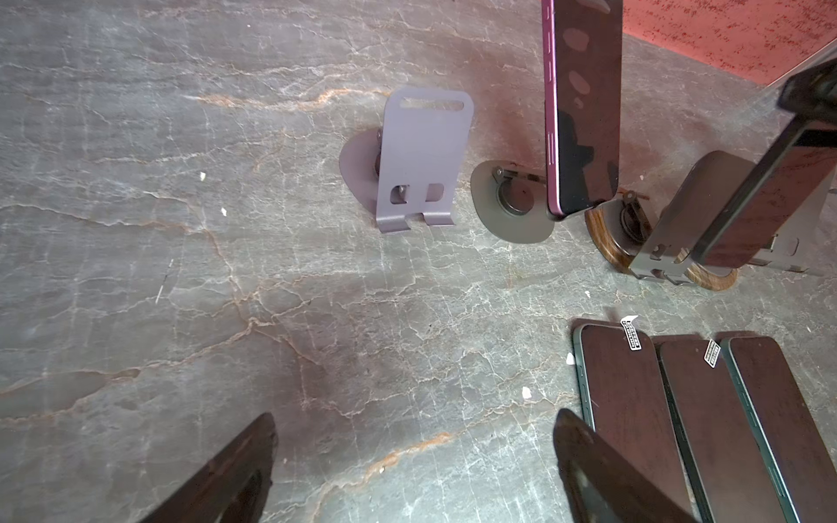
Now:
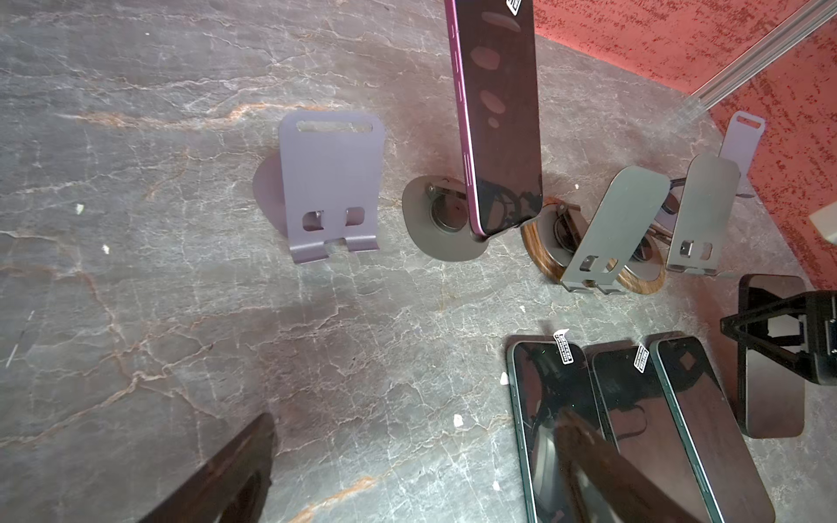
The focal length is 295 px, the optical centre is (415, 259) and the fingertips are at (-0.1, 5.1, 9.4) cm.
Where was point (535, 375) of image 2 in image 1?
[600, 359]
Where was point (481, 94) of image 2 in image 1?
[569, 75]
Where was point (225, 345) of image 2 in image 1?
[321, 302]
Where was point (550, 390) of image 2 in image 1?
[617, 374]
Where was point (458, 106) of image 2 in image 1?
[547, 86]
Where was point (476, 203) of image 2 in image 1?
[557, 182]
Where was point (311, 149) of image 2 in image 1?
[409, 124]
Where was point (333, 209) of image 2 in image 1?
[417, 184]
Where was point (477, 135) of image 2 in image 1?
[562, 114]
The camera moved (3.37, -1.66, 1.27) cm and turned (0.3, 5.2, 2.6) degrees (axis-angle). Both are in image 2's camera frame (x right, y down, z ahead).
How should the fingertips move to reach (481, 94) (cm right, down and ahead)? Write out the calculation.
Same point in image 1: (569, 75)
Lens distortion: small
Without the rotation = (569, 75) rotated by (-0.3, -5.2, -2.6) degrees = (528, 79)
Disparity in x = 528 − 481 = 47 px
Pixels from centre = 528 − 415 = 113 px
Depth = (focal length × move right − pixels from centre × move ahead) / disparity = (295 × 3.37 − 113 × 1.27) / 47 = (994.15 − 143.51) / 47 = 850.64 / 47 = 18.1 cm
Right of the camera ≈ 4.0 cm
Down from the camera ≈ -9.5 cm
From the fingertips = (right, down, depth) − fingertips = (4.0, -9.5, 18.1) − (-0.1, 5.1, 9.4) = (4.1, -14.6, 8.7) cm
Between the fingers? no
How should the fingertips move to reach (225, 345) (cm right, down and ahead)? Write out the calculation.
Same point in image 1: (321, 302)
Lens distortion: small
Without the rotation = (321, 302) rotated by (-0.3, -5.2, -2.6) degrees = (293, 310)
Disparity in x = 293 − 225 = 68 px
Pixels from centre = 293 − 415 = -122 px
Depth = (focal length × move right − pixels from centre × move ahead) / disparity = (295 × 3.37 − (-122) × 1.27) / 68 = (994.15 − (-154.94)) / 68 = 1149.09 / 68 = 16.9 cm
Right of the camera ≈ -10.9 cm
Down from the camera ≈ 4.6 cm
From the fingertips = (right, down, depth) − fingertips = (-10.9, 4.6, 16.9) − (-0.1, 5.1, 9.4) = (-10.8, -0.5, 7.5) cm
Between the fingers? no
